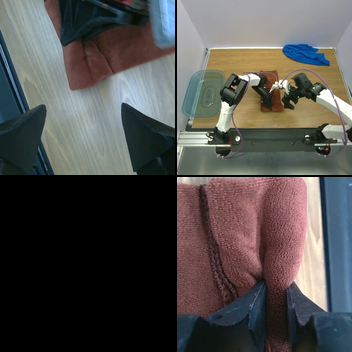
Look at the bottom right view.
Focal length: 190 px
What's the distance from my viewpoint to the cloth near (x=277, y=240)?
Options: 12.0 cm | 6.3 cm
12.0 cm
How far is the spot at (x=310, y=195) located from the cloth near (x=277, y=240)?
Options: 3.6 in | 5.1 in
5.1 in
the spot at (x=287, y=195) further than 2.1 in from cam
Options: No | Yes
Yes
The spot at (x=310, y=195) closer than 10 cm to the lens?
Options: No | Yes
No
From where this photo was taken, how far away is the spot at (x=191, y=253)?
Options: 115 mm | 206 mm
115 mm
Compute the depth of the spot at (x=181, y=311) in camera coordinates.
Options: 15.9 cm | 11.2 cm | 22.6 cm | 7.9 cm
11.2 cm
